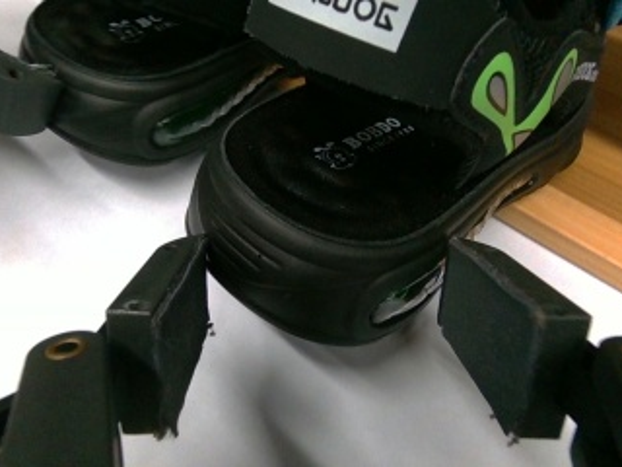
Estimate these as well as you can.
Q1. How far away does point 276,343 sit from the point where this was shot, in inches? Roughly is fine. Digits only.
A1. 5

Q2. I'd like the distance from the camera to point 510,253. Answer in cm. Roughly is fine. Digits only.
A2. 16

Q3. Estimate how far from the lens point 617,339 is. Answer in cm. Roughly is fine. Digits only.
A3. 7

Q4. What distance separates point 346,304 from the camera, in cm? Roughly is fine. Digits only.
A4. 8

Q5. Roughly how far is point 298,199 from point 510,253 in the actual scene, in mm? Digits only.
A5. 105

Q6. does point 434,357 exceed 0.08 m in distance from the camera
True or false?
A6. True.

